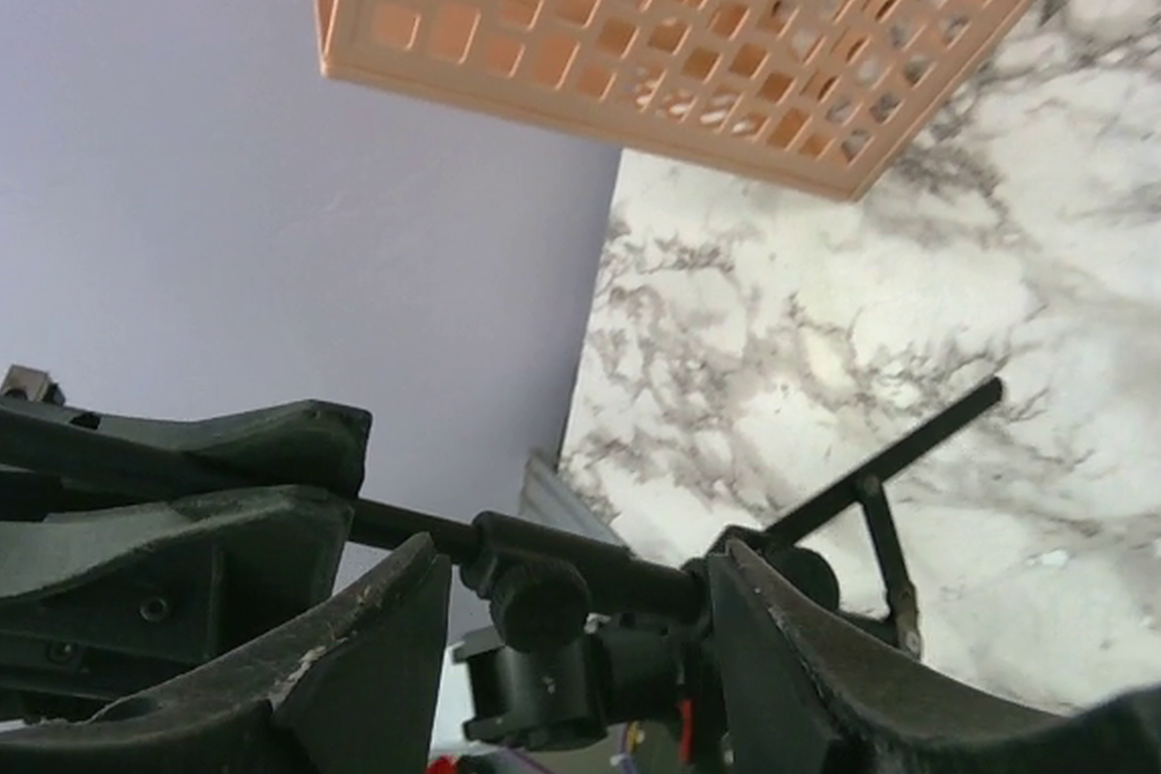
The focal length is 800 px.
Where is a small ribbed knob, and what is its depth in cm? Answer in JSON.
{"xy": [542, 597], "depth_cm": 17.1}
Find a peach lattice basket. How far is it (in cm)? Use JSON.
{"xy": [781, 72], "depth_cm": 34.5}
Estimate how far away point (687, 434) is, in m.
0.561
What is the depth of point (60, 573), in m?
0.165
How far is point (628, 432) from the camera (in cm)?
63.2
